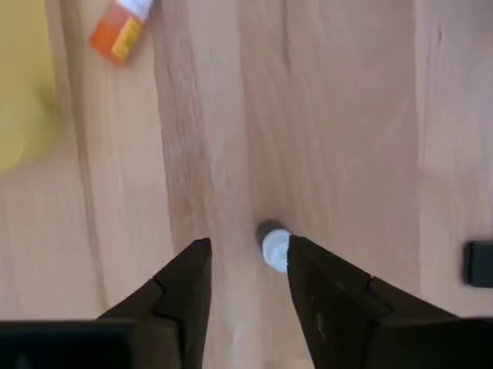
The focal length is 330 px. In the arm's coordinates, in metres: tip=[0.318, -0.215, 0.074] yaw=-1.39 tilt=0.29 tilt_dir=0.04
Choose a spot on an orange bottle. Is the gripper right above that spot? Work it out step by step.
Orange bottle: at (119, 24)
Going straight down, the gripper lands at: (228, 213)
Offset right in the image ≈ -0.055 m
Offset up in the image ≈ 0.096 m
Image right, in the arm's axes = (cos(yaw), sin(yaw)) = (cos(-1.39), sin(-1.39)) = (0.180, -0.984)
Image up, in the arm's axes = (-sin(yaw), cos(yaw)) = (0.984, 0.180)
Move = offset right * image right + offset up * image up = -0.055 * (0.180, -0.984) + 0.096 * (0.984, 0.180) = (0.085, 0.071) m
Target = tip + move = (0.318, -0.215) + (0.085, 0.071) = (0.403, -0.144) m
Distance to move = sqrt(0.085^2 + 0.071^2) = 0.111 m
Lined up (within 0.02 m)? 0.111 >= 0.02, so no
